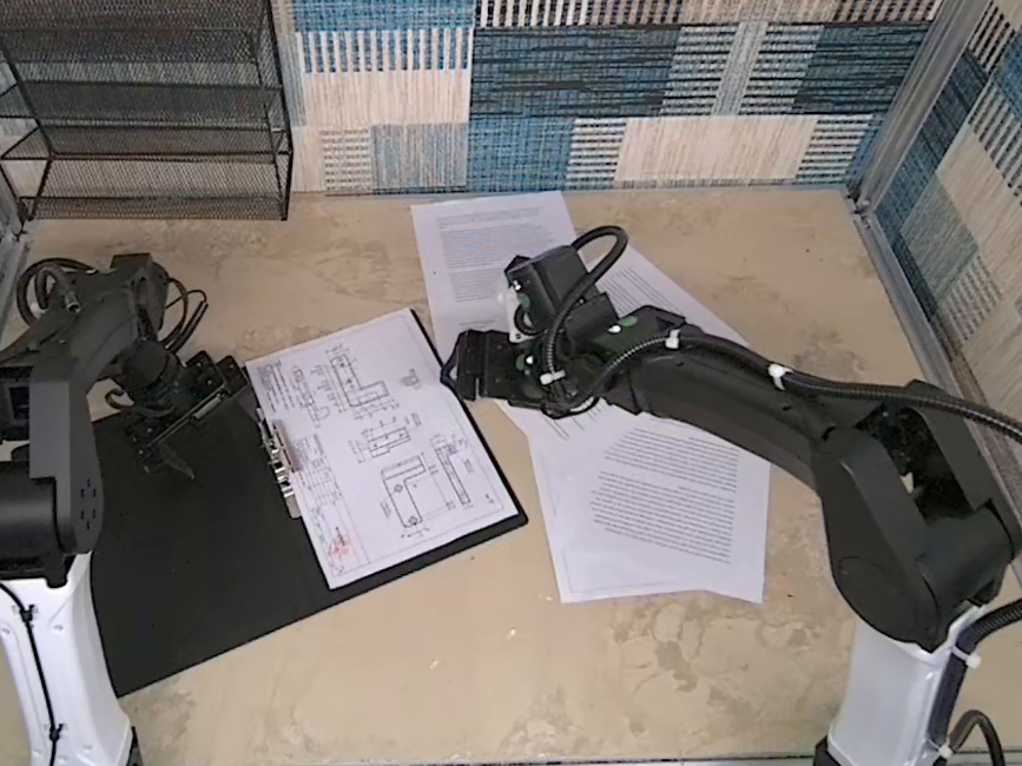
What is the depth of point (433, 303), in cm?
111.6
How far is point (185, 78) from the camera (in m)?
1.116
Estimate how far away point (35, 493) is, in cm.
55.3
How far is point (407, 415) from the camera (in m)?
1.013
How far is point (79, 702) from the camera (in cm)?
61.0
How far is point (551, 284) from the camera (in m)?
0.752
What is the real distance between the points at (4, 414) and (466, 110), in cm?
74.4
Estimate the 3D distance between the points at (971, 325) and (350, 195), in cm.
79.7
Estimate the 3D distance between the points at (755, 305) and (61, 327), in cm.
83.2
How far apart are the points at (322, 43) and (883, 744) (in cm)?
88.5
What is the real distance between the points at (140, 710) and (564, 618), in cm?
40.9
